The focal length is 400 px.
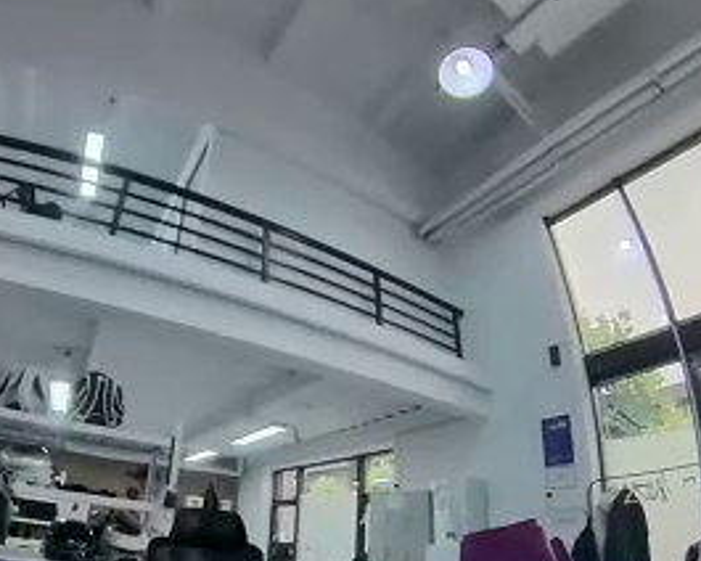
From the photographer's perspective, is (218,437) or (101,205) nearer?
(101,205)

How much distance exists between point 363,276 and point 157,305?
87.63 inches

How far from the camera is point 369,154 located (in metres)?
5.276

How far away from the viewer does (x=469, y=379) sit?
4038 mm

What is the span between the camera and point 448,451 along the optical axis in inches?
165.08

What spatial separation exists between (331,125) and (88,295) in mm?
3780

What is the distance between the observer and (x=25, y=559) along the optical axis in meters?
1.268

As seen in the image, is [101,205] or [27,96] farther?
[27,96]

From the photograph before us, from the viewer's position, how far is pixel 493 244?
16.513 ft

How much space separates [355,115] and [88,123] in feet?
11.096

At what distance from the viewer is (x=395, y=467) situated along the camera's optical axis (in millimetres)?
4552

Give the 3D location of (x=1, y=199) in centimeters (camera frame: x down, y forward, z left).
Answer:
(-76.6, 223.1, 237.2)

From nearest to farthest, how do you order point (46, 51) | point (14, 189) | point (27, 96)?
1. point (14, 189)
2. point (46, 51)
3. point (27, 96)

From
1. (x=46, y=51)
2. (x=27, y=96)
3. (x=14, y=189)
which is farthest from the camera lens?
(x=27, y=96)

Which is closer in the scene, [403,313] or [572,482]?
[572,482]

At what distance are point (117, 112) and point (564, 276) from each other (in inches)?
214.80

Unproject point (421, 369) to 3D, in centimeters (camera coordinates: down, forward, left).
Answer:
(78.0, 372.4, -67.0)

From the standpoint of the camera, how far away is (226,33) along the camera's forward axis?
15.193 ft

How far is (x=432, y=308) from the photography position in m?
4.631

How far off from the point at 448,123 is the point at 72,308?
16.175 feet

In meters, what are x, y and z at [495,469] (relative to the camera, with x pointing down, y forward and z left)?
(1.743, 3.743, -1.522)

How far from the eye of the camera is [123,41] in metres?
3.741

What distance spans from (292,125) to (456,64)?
1802mm
